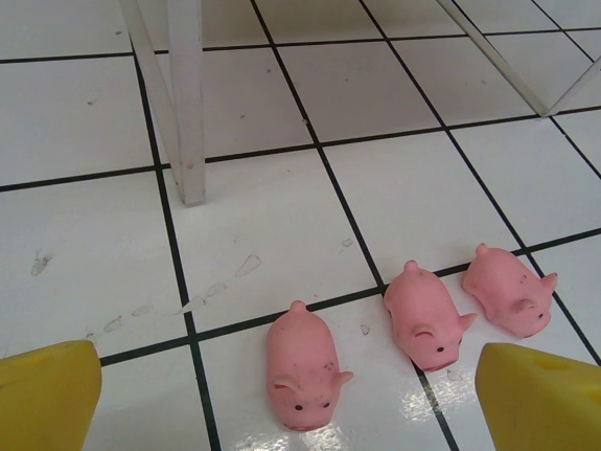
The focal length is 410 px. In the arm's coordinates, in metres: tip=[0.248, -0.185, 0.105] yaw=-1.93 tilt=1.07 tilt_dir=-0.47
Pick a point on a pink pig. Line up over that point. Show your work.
Pink pig: pixel (306, 379)
Where the gripper would land: (242, 421)
Gap right in the image ≈ 0.022 m
Gap up in the image ≈ 0.013 m
Image right, in the arm's axes = (cos(yaw), sin(yaw)) = (cos(-1.93), sin(-1.93)) = (-0.352, -0.936)
Image up, in the arm's axes = (-sin(yaw), cos(yaw)) = (0.936, -0.352)
Move = gap right × image right + gap up × image up = 0.022 × (-0.352, -0.936) + 0.013 × (0.936, -0.352) = (0.004, -0.025) m
Goal = tip + move = (0.248, -0.185) + (0.004, -0.025) = (0.252, -0.210) m
Length of the move = √(0.004² + (-0.025)²) = 0.025 m
Lined up already (within 0.02 m)? 0.025 ≥ 0.02, so no
